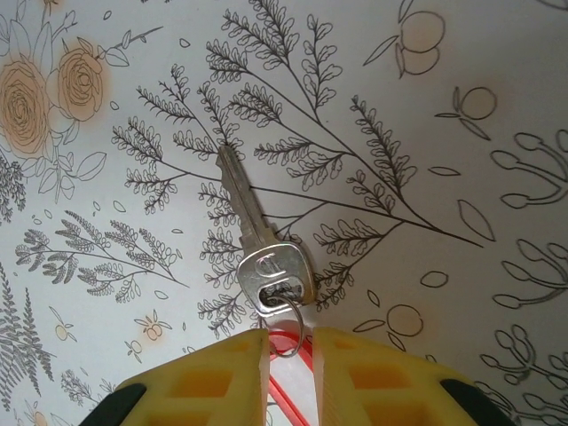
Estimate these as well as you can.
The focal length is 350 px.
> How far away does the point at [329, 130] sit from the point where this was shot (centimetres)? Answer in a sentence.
It's roughly 9.0 cm from the lens.
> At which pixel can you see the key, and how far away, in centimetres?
[251, 222], 10.5 cm
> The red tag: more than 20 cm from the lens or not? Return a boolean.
False
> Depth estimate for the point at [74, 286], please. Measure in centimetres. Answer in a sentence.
I'd estimate 15.3 cm.
